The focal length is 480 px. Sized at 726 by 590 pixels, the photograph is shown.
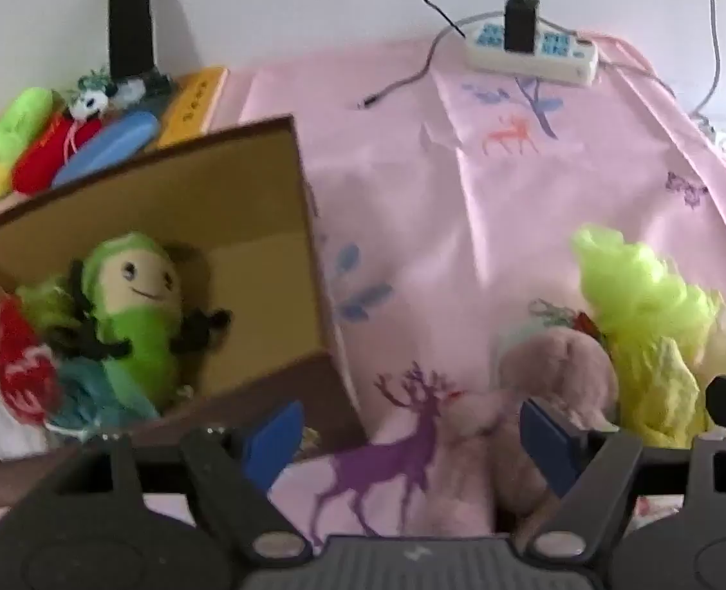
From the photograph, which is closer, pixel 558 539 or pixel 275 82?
pixel 558 539

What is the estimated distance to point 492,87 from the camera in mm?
521

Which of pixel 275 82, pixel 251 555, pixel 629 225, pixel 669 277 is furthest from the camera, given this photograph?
pixel 275 82

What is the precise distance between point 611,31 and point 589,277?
53.7cm

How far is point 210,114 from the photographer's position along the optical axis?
544mm

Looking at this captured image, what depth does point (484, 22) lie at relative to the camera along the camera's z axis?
0.57 metres

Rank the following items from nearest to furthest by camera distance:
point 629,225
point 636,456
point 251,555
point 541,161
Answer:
point 251,555
point 636,456
point 629,225
point 541,161

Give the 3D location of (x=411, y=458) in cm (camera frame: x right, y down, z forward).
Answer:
(2.8, 9.9, 27.7)

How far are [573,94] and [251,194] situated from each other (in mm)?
394

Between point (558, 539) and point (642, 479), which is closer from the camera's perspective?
point (558, 539)

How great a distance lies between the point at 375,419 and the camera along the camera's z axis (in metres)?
0.30

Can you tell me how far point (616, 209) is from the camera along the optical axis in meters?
0.38

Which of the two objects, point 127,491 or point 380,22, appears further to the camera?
point 380,22

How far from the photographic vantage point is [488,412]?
230 millimetres

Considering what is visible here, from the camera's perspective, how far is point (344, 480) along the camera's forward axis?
276 millimetres

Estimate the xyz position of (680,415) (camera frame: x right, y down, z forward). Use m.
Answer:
(0.172, 0.068, 0.215)

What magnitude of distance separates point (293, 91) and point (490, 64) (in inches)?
9.80

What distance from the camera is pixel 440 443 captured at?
0.23 m

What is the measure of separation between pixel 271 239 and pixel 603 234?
0.869 feet

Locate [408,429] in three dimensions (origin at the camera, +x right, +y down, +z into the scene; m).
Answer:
(0.027, 0.084, 0.290)

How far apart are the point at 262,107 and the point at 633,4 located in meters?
0.56

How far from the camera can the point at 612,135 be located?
44.2 cm

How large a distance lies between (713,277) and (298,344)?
0.34 metres
